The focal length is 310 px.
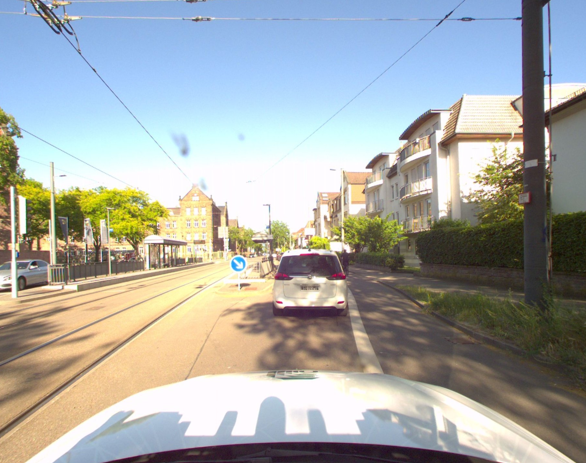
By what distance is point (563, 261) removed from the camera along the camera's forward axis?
8.49 metres

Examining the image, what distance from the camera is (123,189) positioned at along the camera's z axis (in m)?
49.0

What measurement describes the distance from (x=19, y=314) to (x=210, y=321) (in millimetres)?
6194

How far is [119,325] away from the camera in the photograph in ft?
22.2

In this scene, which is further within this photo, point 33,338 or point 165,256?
point 165,256

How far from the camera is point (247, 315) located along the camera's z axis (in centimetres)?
761

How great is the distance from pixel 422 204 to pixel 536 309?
2109 centimetres

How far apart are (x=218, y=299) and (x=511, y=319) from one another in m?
8.06

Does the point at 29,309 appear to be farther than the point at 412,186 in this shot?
No

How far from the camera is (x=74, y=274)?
16795 mm

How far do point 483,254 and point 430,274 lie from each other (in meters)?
4.00

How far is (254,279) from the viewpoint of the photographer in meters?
14.5

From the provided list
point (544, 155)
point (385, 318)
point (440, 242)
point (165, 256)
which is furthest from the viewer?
point (165, 256)

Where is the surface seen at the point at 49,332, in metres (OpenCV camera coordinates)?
(-5.05, 2.07, 6.31)

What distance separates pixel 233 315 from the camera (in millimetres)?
7583

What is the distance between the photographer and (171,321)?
7.12 meters

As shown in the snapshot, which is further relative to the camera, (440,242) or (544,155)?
(440,242)

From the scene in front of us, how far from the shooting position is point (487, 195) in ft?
57.6

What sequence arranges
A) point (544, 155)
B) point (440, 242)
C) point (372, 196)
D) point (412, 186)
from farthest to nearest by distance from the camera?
1. point (372, 196)
2. point (412, 186)
3. point (440, 242)
4. point (544, 155)

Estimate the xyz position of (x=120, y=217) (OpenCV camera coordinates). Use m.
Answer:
(-25.97, -2.06, 47.11)

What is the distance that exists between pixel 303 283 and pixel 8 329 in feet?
21.9

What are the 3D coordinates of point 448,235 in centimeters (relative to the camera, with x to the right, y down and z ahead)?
(666, 20, 1357)

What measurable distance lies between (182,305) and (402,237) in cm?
2003
